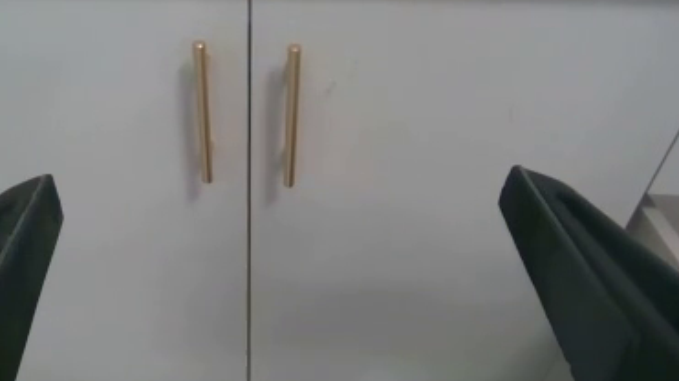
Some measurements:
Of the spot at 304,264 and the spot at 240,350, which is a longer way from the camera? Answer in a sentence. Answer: The spot at 240,350 is more distant.
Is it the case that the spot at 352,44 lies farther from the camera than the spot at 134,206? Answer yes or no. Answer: no
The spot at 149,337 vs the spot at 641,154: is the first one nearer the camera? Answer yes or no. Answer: no
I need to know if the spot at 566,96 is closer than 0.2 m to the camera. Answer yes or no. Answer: no
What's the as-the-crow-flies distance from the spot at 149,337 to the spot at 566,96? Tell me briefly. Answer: ~0.586 m
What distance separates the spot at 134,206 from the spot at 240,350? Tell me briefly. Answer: roughly 0.289 m
